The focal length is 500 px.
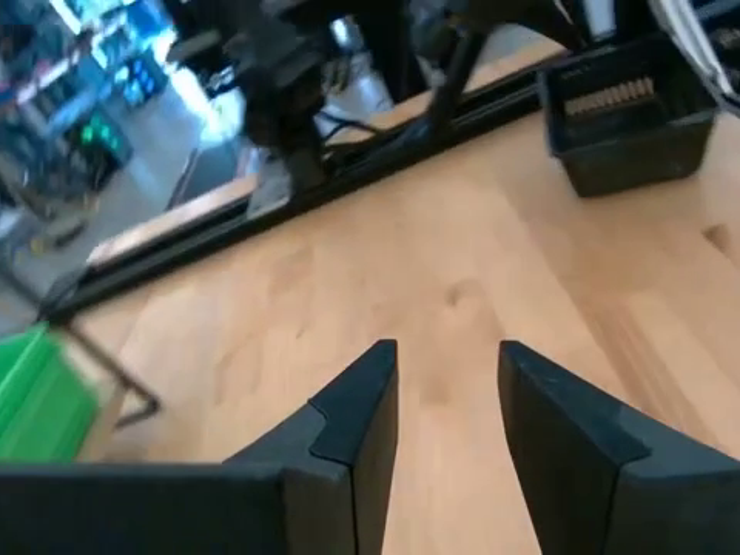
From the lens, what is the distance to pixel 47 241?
151.38 inches

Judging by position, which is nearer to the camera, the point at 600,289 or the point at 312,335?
the point at 600,289

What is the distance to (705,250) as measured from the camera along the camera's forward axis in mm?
297

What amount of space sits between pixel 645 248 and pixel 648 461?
30.4 centimetres

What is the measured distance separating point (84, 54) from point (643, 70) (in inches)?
197.31

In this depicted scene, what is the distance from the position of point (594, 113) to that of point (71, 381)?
0.489 meters

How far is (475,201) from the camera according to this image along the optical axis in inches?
17.33

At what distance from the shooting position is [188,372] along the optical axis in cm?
43.7

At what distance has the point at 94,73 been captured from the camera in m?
4.416

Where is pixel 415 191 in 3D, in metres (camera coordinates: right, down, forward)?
(0.046, -0.085, 0.494)

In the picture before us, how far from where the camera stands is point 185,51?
0.895 metres

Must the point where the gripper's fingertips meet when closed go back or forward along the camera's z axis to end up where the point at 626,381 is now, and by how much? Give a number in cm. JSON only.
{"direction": "forward", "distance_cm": 15.1}

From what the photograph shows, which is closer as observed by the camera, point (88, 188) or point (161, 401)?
point (161, 401)

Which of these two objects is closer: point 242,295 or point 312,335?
point 312,335

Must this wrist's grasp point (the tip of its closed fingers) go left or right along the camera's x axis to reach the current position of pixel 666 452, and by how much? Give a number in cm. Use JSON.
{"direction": "right", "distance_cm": 2.0}

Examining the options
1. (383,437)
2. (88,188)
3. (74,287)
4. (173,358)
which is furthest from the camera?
(88,188)

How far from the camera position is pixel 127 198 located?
149.48 inches

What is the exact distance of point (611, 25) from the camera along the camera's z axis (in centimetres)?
54.3

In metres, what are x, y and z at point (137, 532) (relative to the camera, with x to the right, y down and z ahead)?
(-0.017, 0.019, 0.037)

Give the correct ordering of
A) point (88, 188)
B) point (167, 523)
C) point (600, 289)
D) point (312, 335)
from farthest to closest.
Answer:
point (88, 188)
point (312, 335)
point (600, 289)
point (167, 523)

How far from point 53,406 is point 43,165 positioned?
15.646 feet

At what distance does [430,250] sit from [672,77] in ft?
0.881

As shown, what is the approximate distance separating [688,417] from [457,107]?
15.27 inches

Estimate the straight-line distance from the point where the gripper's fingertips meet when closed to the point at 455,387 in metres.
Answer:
0.206

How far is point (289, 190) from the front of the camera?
570 mm

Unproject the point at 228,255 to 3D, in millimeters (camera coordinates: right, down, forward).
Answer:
(-155, -25, 563)

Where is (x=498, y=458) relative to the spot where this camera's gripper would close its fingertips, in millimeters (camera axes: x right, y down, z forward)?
(52, 76, 152)
